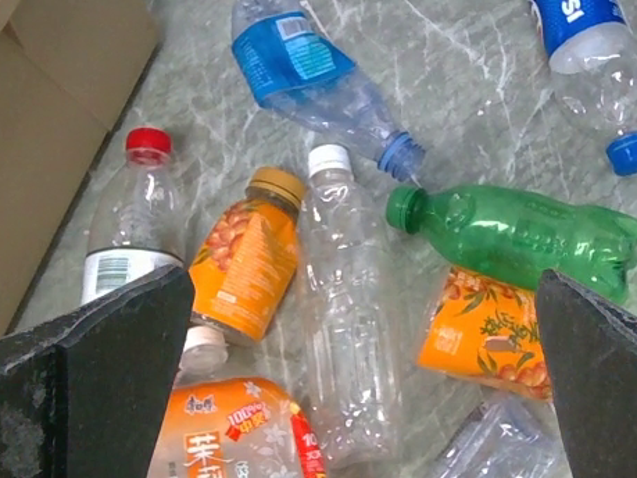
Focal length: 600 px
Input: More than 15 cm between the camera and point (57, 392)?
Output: no
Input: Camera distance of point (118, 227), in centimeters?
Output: Depth: 41.6 cm.
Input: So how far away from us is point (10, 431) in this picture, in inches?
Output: Maybe 3.3 in.
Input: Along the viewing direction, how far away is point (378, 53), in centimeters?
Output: It's 48.1 cm away.
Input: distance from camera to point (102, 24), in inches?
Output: 18.3 in.
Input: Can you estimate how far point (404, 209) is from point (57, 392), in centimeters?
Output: 31.8 cm or so.
